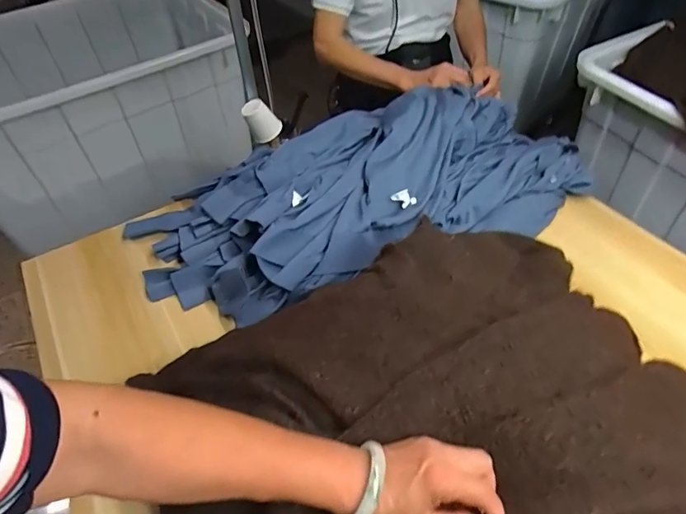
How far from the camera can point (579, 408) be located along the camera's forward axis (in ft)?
1.327

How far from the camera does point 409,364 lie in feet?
1.417

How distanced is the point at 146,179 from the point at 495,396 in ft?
4.575

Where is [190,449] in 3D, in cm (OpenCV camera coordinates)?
(-11.2, 14.1, 34.0)

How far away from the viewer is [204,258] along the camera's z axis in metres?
0.801

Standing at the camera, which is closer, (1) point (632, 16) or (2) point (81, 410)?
(2) point (81, 410)

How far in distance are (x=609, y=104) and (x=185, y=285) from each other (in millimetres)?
1094

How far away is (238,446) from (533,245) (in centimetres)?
57.7

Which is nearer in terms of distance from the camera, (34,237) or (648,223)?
(648,223)

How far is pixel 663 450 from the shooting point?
1.241 ft

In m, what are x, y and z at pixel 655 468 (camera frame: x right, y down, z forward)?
(0.250, 0.169, 0.371)

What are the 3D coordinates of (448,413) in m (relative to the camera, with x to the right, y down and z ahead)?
(0.096, 0.142, 0.420)

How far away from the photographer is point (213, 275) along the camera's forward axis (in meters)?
0.769

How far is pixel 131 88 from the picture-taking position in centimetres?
124.2

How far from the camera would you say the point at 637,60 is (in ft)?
3.996

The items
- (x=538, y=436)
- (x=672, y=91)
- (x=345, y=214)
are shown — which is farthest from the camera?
(x=672, y=91)

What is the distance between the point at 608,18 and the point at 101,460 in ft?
6.813

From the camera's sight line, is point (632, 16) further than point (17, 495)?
Yes

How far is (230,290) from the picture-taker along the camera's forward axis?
2.421 feet

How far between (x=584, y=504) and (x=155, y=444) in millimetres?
331

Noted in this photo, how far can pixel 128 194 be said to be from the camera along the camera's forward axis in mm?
1512

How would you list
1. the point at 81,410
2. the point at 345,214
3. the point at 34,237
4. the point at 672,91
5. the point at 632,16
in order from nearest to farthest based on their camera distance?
the point at 81,410, the point at 345,214, the point at 672,91, the point at 34,237, the point at 632,16

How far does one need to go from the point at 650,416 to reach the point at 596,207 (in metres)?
0.595
